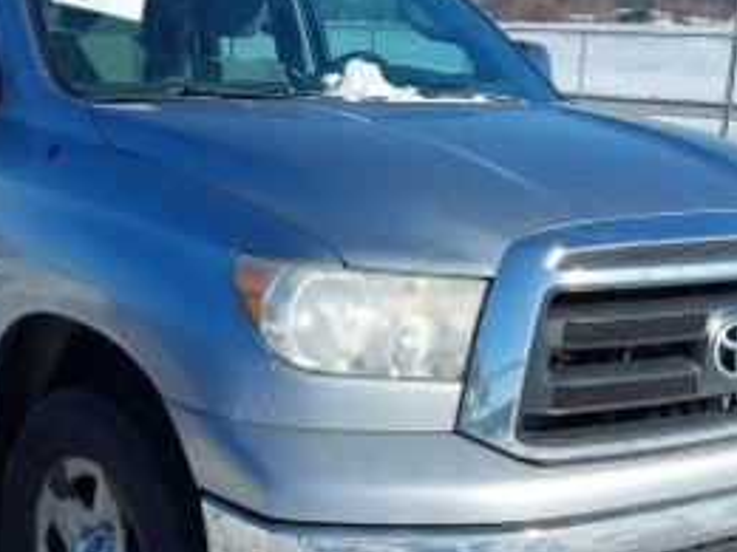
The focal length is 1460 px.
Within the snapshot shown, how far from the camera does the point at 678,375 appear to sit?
2890 mm

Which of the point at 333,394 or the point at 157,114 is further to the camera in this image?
the point at 157,114

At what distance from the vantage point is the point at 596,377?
278 centimetres

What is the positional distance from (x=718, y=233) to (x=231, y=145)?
1007 mm

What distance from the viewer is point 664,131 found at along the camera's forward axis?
12.5 feet

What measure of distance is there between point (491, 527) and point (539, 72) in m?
2.30

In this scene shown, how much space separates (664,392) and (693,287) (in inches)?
8.7

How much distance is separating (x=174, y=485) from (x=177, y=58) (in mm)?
1326

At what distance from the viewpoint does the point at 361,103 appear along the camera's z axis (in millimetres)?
3701

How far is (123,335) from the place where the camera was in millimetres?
2876

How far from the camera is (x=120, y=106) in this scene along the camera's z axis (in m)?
3.33

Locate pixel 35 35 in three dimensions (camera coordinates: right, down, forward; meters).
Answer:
(-0.81, -0.58, 3.53)

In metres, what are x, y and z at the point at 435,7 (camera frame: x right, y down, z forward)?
(0.21, -0.85, 4.68)

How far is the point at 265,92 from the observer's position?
3.71m

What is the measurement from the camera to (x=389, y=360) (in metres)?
2.67

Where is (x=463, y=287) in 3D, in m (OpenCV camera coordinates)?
(0.17, 0.02, 2.69)

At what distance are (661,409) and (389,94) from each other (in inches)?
53.1

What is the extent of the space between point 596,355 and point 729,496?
42 centimetres

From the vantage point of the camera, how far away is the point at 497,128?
11.6ft

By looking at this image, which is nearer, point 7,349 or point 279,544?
point 279,544
